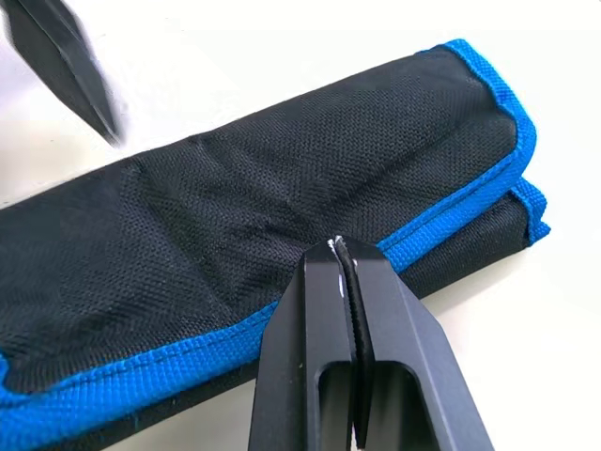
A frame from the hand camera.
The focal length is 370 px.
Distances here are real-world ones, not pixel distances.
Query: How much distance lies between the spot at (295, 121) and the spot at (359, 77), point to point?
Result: approx 32 mm
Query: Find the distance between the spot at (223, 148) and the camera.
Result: The spot at (223, 148) sits about 117 mm away.
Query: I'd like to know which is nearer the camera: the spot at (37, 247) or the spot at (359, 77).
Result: Going with the spot at (37, 247).
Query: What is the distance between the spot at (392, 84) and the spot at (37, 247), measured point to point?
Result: roughly 121 mm
